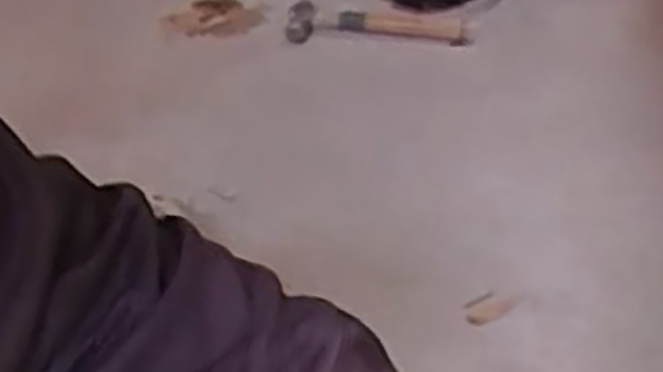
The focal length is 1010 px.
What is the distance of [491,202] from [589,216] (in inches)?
4.65

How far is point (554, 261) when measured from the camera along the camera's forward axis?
1.12 m

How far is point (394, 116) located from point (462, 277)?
34.2cm

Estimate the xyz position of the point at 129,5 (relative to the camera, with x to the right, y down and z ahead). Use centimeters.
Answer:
(-33.8, -30.0, 176.2)

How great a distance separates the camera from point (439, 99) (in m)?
1.40

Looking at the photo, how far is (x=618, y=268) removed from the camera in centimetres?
111.8

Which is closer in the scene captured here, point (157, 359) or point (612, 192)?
point (157, 359)

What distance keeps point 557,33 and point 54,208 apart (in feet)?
4.47

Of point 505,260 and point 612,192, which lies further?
point 612,192

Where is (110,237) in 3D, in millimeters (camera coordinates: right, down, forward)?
(-63, 15, 293)

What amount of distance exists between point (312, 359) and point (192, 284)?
0.133 feet

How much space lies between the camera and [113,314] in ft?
0.93

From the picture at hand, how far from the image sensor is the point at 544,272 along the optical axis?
1.10 m

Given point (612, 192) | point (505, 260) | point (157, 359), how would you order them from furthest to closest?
point (612, 192)
point (505, 260)
point (157, 359)

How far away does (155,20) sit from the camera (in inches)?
65.94

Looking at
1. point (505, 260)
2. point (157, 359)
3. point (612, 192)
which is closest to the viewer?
point (157, 359)

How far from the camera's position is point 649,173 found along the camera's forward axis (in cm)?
128.8

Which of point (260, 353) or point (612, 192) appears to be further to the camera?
point (612, 192)

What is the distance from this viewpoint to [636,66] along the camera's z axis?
1.50m

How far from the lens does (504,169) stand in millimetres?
1271

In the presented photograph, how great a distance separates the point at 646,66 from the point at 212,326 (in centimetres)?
132.2

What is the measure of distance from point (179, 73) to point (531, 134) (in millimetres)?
568

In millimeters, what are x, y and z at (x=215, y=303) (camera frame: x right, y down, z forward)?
(-33, 34, 292)
